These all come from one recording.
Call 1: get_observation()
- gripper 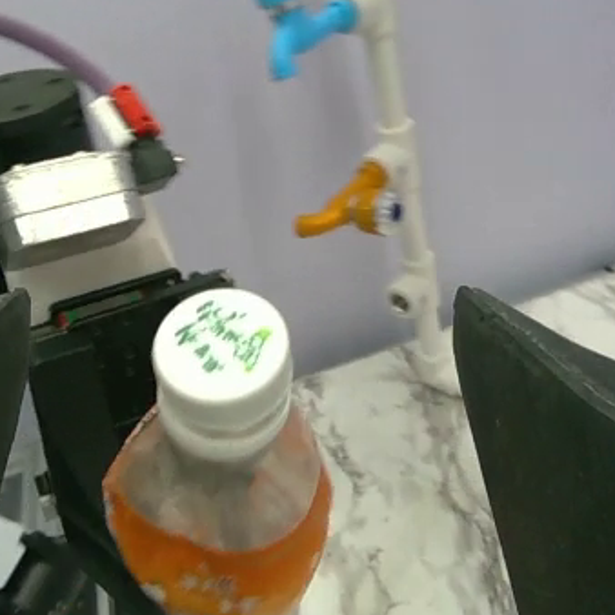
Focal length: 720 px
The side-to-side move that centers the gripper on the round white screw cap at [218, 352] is 0.2 in left.
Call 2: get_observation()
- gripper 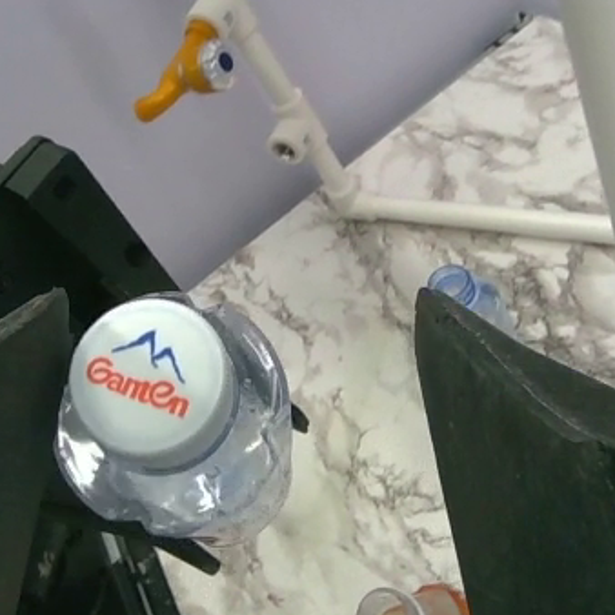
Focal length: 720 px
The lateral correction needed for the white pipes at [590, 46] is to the right.
